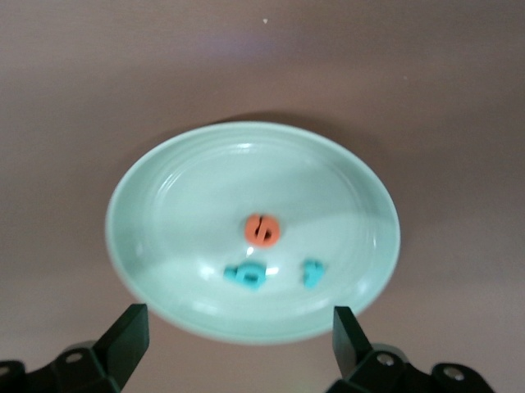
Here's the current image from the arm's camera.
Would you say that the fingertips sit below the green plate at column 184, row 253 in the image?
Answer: yes
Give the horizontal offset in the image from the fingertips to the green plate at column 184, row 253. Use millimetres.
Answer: left: 51
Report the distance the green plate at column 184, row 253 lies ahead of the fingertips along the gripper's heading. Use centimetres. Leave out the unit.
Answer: 8.7
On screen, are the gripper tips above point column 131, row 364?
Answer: yes
